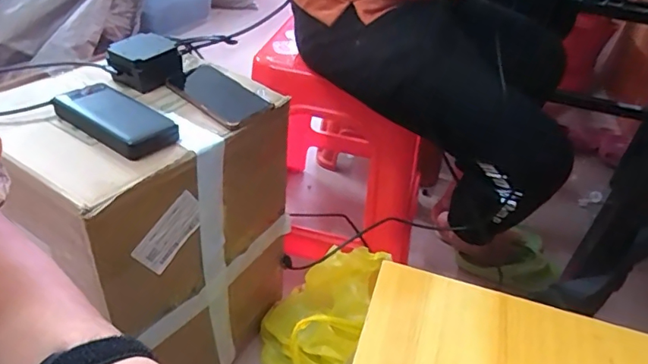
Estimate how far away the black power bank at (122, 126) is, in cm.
60.8
